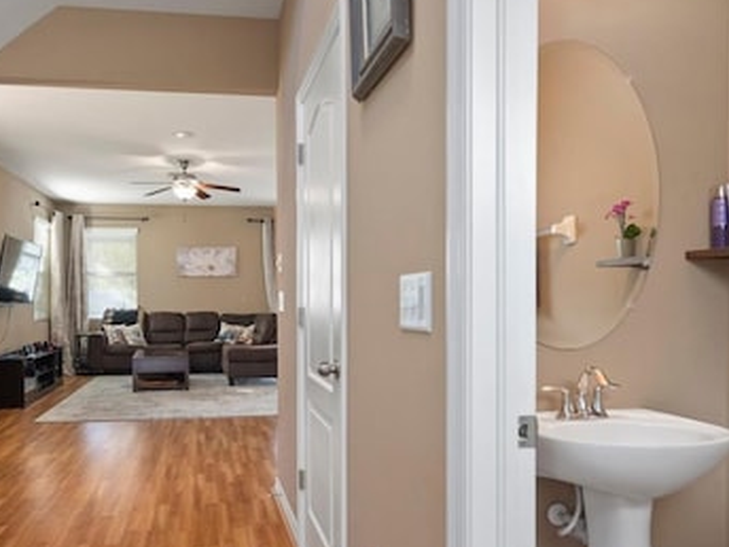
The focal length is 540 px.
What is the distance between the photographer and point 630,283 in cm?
182

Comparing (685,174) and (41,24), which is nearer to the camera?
(685,174)

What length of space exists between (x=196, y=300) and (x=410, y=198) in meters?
8.06

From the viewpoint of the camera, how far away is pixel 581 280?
5.92 feet

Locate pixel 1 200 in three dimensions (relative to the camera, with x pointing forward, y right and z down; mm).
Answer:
(5839, -4286, -859)

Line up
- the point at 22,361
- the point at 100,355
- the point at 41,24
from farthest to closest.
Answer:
the point at 100,355 → the point at 22,361 → the point at 41,24

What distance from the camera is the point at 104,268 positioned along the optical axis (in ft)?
27.2

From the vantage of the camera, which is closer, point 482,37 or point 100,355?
point 482,37

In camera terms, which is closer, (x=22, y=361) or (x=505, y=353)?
(x=505, y=353)

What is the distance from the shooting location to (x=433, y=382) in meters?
1.06

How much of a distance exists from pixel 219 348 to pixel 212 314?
801mm

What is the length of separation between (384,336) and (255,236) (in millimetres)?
7819

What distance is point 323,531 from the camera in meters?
2.05

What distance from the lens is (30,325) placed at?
675 cm

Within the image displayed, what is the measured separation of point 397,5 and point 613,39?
948 millimetres

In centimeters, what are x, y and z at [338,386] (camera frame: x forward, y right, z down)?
(179, -10, 38)

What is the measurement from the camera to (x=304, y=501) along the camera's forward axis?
2.35 metres

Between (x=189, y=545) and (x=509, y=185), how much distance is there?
2.33 meters

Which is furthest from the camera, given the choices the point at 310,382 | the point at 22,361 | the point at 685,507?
the point at 22,361

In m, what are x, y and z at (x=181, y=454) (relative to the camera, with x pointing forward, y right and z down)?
(3.82, -1.37, 1.34)

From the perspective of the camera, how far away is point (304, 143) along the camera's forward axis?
238cm

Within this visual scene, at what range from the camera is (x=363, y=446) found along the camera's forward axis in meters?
1.52

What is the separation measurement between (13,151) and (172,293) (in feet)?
12.0
